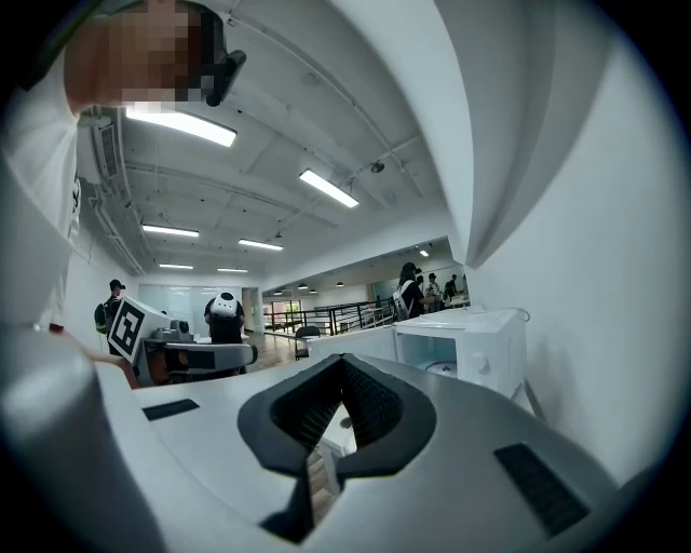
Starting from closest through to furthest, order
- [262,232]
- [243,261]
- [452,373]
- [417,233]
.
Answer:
[452,373], [417,233], [262,232], [243,261]

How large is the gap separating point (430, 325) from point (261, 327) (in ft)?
20.379

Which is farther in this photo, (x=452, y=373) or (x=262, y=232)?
(x=262, y=232)

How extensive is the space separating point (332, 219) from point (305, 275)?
2.226m

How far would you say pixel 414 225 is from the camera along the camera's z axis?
10.755ft

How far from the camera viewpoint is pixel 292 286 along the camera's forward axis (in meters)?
6.015

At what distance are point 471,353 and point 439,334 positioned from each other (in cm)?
12.7

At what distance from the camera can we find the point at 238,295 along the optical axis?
18.713ft

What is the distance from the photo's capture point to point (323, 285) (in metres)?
5.825

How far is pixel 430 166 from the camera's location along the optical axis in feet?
7.203

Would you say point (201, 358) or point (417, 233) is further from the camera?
point (417, 233)

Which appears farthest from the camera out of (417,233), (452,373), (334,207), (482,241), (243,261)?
(243,261)

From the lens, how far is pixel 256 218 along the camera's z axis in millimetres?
4076

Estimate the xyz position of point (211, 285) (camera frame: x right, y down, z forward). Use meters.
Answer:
(-5.141, 0.469, 5.299)

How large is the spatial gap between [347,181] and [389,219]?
4.994 ft

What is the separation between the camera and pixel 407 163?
2166 mm

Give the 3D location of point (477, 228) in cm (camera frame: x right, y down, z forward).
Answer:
(86.6, -29.2, 85.4)

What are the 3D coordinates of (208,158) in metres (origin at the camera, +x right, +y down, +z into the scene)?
(-2.114, -1.817, 1.788)

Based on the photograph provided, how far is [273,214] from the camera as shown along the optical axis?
4.010m

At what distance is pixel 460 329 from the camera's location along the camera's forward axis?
37.5 centimetres

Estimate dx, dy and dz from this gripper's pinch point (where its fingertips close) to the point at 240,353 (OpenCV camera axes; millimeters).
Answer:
(-112, 39, 51)

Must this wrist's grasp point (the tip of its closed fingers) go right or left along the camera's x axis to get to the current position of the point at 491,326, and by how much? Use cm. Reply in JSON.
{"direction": "right", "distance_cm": 37.6}

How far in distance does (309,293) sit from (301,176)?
4.508 metres

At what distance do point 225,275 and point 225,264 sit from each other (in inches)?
18.97

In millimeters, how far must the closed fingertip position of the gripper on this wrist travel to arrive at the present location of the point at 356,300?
5406

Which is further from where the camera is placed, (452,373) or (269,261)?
(269,261)

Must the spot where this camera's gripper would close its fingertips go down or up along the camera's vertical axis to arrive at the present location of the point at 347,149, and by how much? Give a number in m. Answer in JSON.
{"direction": "up", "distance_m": 1.886}
